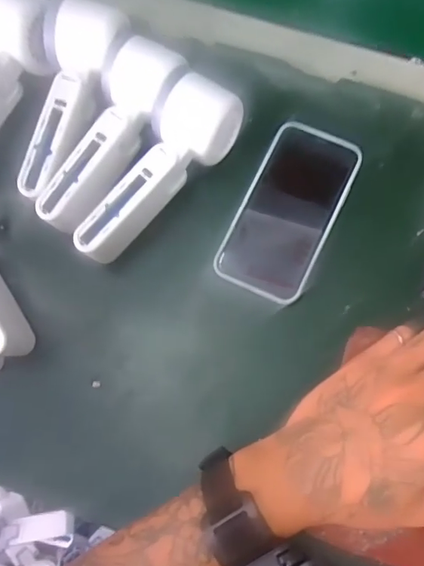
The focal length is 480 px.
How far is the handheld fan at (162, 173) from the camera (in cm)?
37.1
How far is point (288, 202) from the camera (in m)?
0.382
